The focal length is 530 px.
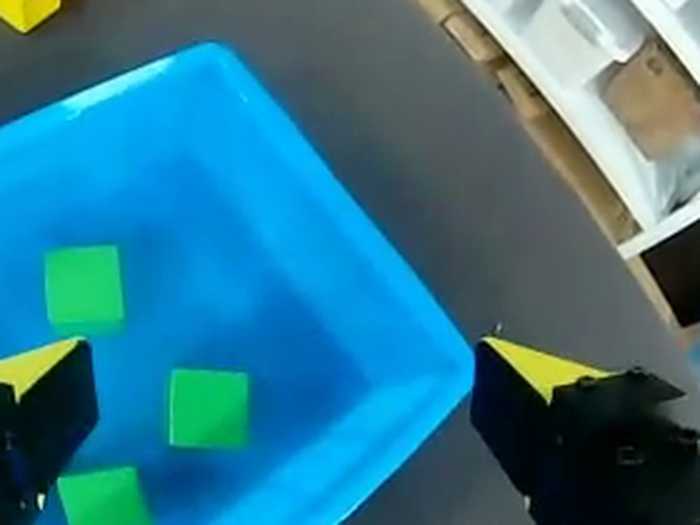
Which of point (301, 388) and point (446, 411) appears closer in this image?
point (446, 411)

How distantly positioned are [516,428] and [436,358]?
4.15 inches

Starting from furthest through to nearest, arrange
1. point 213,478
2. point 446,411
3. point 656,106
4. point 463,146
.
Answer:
point 656,106, point 463,146, point 213,478, point 446,411

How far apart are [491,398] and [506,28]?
4.920ft

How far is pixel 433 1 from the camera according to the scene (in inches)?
58.10

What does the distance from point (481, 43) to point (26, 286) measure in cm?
151.8

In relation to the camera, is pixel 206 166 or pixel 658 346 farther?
pixel 658 346

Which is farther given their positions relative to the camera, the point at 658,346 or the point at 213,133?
the point at 658,346

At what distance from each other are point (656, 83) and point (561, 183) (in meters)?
1.227

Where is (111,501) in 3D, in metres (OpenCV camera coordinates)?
(-0.084, 0.092, 0.167)

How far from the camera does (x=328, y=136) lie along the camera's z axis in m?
0.289

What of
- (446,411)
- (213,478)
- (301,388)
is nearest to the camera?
(446,411)

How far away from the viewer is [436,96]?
0.330 meters

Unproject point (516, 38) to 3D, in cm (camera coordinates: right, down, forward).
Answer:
(49.0, -62.2, 137.1)

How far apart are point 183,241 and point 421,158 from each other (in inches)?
5.83

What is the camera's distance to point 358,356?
247mm

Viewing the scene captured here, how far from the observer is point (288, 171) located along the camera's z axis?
0.660 feet

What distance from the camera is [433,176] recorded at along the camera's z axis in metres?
0.307

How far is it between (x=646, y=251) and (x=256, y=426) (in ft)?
5.145

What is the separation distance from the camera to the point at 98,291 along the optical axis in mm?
187

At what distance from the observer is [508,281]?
0.303m

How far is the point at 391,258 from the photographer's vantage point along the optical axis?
0.649 feet

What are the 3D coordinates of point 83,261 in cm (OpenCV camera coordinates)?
(-10.2, 0.3, 18.7)
